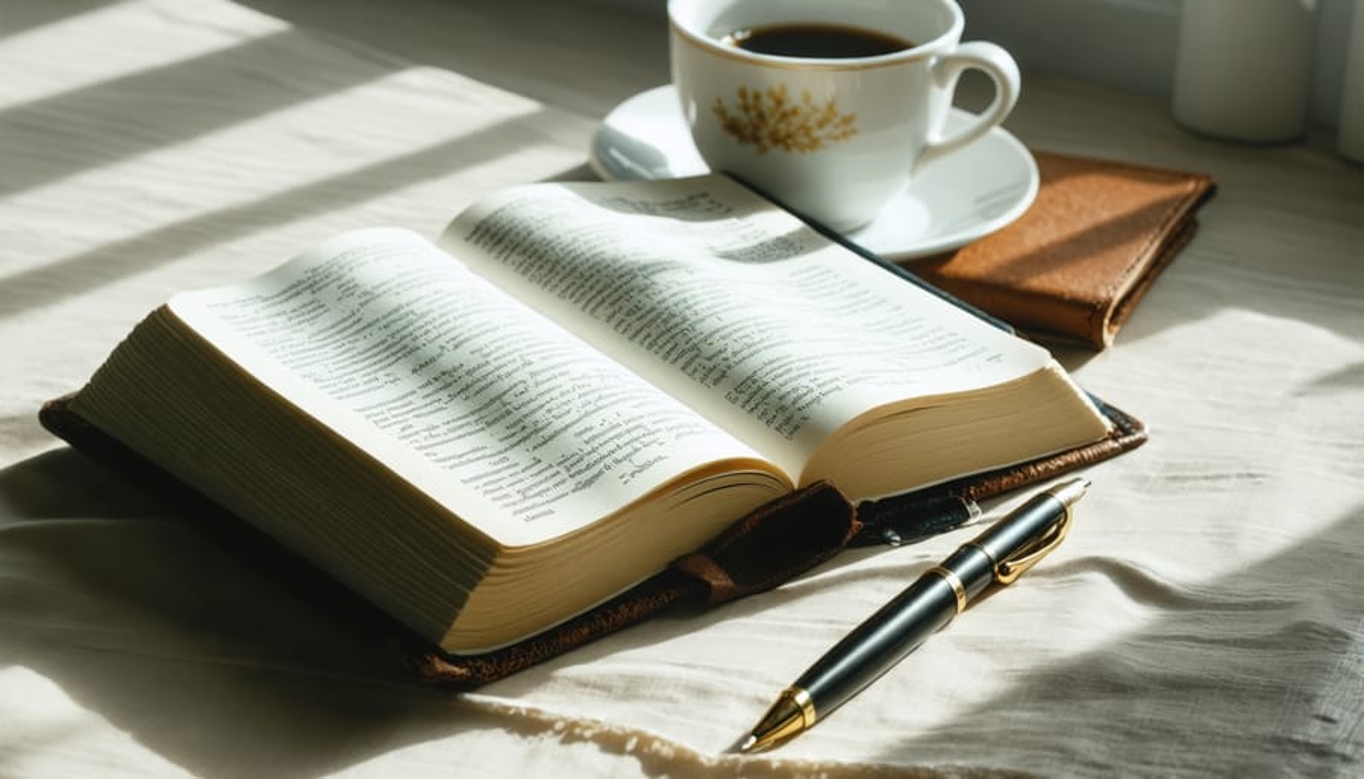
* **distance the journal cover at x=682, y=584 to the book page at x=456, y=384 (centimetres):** 8.2
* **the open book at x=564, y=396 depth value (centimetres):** 63.6
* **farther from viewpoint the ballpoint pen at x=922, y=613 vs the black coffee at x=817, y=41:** black coffee
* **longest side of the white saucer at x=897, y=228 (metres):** 0.154
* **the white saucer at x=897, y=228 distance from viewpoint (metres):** 0.817
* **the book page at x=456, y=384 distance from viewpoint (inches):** 25.4
